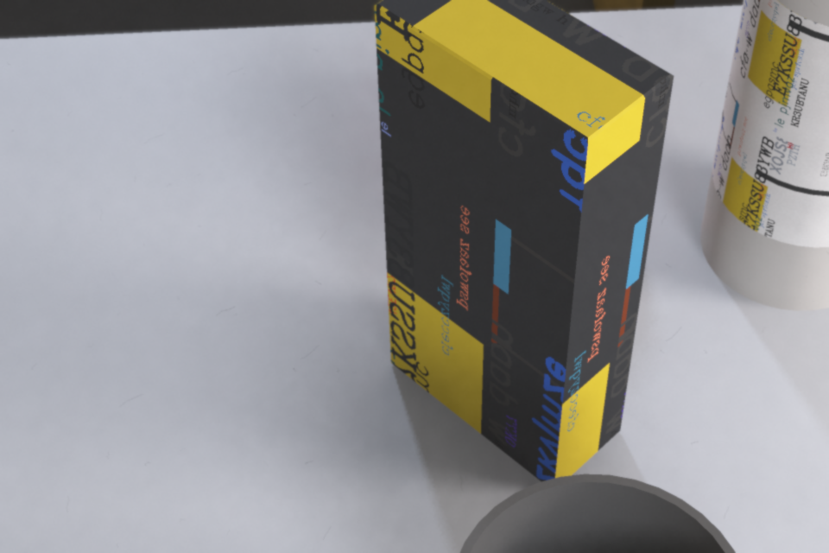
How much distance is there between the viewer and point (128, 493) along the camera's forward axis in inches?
22.87

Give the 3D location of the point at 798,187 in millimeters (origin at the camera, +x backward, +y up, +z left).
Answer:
(-581, 34, -147)

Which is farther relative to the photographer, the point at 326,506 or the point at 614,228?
the point at 326,506

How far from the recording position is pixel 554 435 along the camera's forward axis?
0.551 meters

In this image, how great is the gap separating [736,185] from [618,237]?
0.435 ft

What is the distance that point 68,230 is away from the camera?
0.671 meters

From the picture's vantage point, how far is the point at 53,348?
0.627m

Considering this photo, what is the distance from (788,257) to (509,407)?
0.448 ft

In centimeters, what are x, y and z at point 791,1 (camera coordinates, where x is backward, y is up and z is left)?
(-52.6, 9.6, -13.1)

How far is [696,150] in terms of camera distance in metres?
0.696

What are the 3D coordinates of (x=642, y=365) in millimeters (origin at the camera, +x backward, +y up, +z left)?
(-617, -36, -93)

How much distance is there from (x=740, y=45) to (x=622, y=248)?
12.0cm

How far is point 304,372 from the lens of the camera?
2.025ft

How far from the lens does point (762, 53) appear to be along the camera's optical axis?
553 millimetres

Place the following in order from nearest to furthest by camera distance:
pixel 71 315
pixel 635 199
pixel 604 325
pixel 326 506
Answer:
1. pixel 635 199
2. pixel 604 325
3. pixel 326 506
4. pixel 71 315

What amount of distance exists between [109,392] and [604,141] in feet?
0.855

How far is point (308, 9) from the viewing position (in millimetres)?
2229

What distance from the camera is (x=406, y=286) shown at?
22.46 inches

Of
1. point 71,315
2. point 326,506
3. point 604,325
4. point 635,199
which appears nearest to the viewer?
point 635,199

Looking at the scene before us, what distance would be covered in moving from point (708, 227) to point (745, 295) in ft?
0.106

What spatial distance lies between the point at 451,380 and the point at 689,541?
0.446 ft

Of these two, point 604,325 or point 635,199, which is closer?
point 635,199

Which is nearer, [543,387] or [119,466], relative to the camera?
[543,387]
